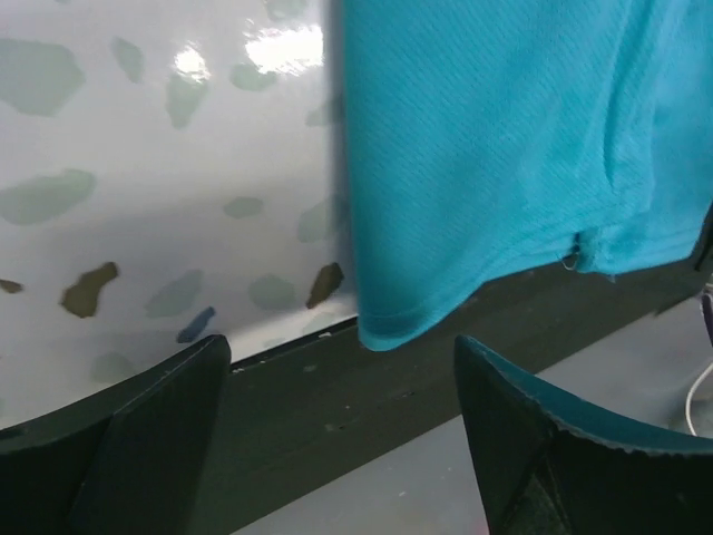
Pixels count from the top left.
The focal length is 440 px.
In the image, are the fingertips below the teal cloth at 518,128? yes
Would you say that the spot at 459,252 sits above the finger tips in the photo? yes
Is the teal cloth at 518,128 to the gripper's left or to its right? right
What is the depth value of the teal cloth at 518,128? approximately 140 millimeters
